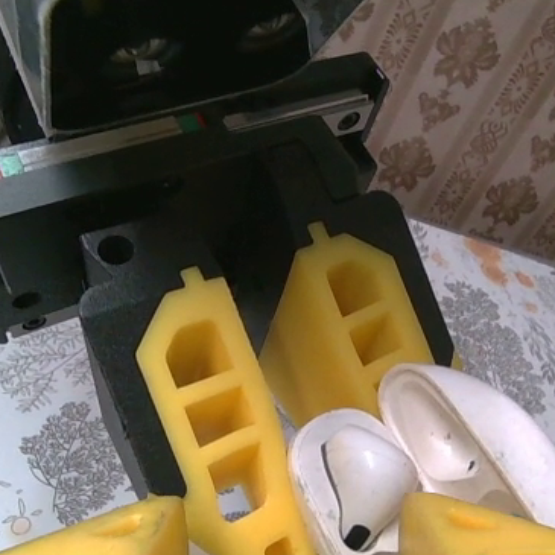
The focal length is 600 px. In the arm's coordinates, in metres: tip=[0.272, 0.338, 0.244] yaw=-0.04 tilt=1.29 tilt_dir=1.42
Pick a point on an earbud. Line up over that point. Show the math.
Earbud: pixel (367, 482)
Going straight down, the gripper lands at: (272, 551)
Offset right in the image ≈ 0.011 m
Offset up in the image ≈ 0.006 m
Image right, in the arm's axes = (cos(yaw), sin(yaw)) = (cos(-0.04), sin(-0.04)) = (0.999, -0.040)
Image up, in the arm's axes = (-sin(yaw), cos(yaw)) = (0.040, 0.999)
Move = offset right * image right + offset up * image up = 0.011 * (0.999, -0.040) + 0.006 * (0.040, 0.999) = (0.011, 0.006) m
New position = tip + move = (0.272, 0.338) + (0.011, 0.006) = (0.283, 0.344) m
Length of the move = sqrt(0.011^2 + 0.006^2) = 0.013 m
Lined up before the move (within 0.02 m)? 0.013 < 0.02, so yes
